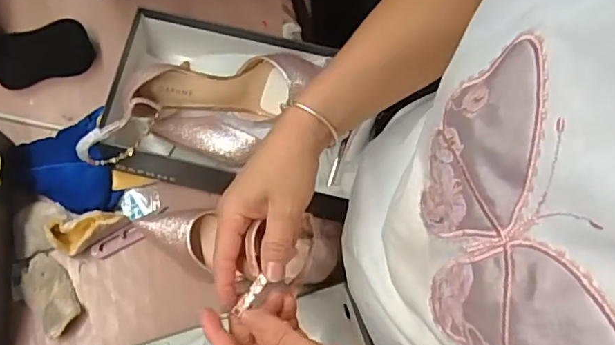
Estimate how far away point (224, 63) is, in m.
0.584
